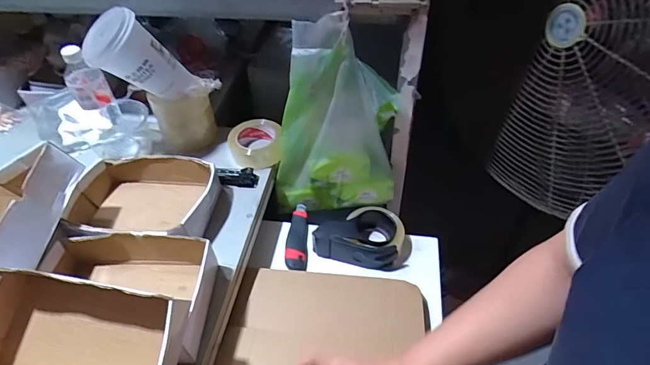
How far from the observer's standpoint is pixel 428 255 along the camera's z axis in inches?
29.10

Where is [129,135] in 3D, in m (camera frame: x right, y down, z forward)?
(-0.412, -0.099, 0.825)

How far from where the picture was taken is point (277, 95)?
95.0cm

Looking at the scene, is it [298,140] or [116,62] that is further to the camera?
[298,140]

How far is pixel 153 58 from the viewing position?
0.685m

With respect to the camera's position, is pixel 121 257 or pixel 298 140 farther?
pixel 298 140

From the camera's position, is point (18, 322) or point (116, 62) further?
point (116, 62)

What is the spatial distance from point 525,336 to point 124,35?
0.709m

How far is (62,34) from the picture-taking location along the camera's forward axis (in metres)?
0.981

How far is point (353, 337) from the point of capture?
57.8cm

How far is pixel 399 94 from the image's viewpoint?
0.753 metres

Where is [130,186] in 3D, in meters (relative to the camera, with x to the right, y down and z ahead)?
(-0.373, 0.008, 0.748)

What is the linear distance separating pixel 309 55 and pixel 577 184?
70.9 cm

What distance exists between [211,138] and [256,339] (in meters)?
0.445

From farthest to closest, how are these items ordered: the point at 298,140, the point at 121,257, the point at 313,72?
1. the point at 298,140
2. the point at 313,72
3. the point at 121,257

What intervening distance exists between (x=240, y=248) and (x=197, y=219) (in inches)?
3.41

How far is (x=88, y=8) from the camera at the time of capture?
2.381 feet

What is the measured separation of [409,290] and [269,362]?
0.245 meters

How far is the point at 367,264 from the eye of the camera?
2.357 feet

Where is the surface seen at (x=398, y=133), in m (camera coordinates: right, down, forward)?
(0.154, -0.103, 0.823)

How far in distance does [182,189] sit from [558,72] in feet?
2.537

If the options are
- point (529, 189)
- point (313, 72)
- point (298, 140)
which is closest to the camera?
point (313, 72)

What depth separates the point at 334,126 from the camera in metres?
0.772
